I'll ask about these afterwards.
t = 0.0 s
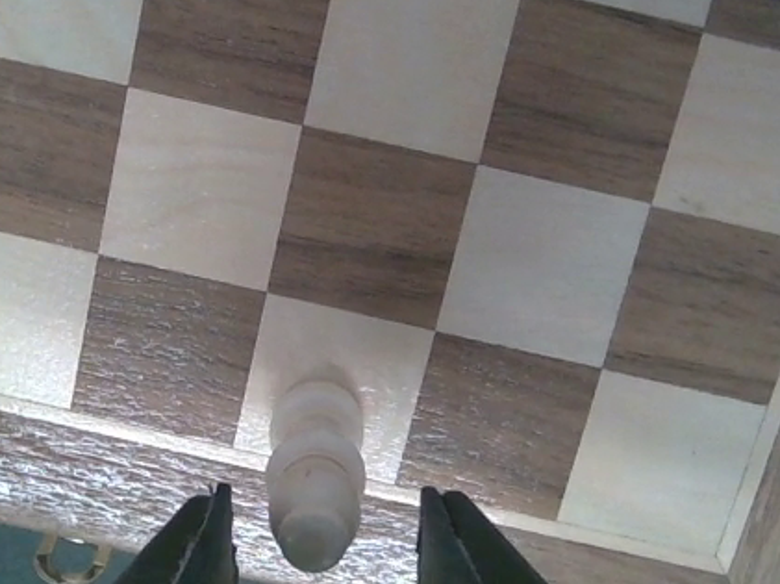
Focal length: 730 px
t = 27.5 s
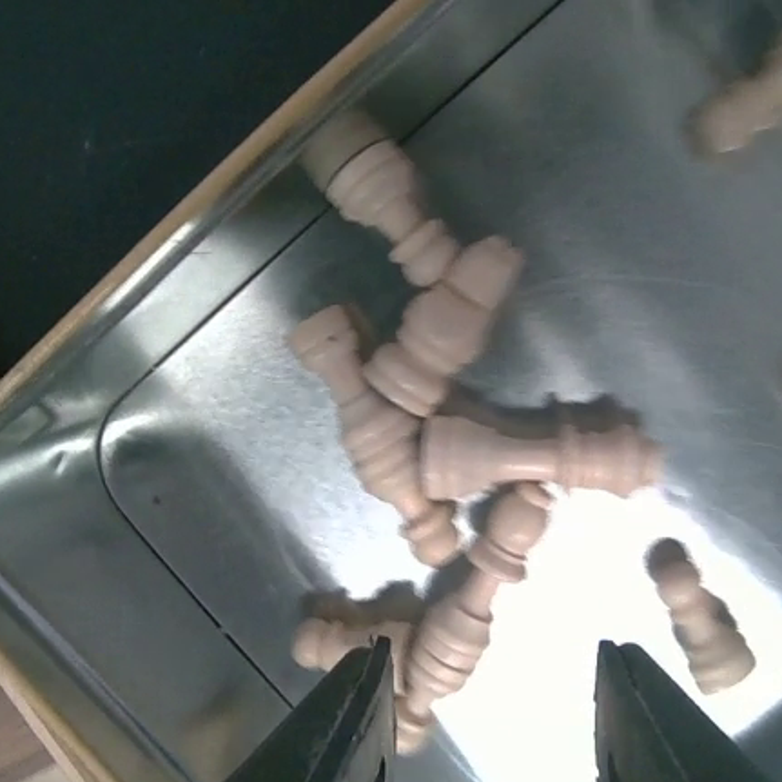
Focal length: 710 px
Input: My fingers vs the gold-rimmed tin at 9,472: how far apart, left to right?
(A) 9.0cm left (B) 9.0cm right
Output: (A) 9.0cm left
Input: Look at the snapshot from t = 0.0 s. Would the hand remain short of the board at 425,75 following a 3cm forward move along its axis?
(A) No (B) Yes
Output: (B) Yes
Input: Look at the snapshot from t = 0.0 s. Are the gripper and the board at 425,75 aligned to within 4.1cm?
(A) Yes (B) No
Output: (B) No
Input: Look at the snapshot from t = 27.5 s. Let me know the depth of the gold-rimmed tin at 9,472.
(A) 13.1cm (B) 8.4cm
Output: (A) 13.1cm
